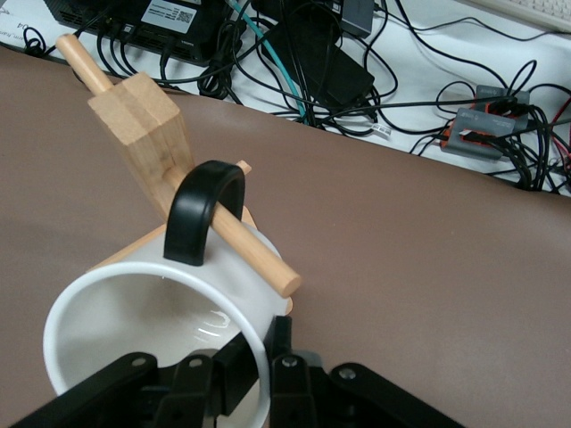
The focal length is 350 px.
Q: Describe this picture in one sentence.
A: A black gripper is at the rim of a white mug whose black handle hangs on a peg of a wooden stand, with a brown surface below and tangled cables and electronics behind.
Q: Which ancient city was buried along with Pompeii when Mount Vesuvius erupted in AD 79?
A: Herculaneum
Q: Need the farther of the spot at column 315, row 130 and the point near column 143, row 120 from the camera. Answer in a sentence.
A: I'd go with the spot at column 315, row 130.
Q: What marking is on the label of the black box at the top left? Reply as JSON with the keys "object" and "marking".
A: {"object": "label on the black box", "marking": "small dark printed text and a barcode-like block on white"}
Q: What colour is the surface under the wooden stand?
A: The surface is brown.
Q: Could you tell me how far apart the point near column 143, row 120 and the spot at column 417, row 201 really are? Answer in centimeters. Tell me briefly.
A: Around 45.7 cm.
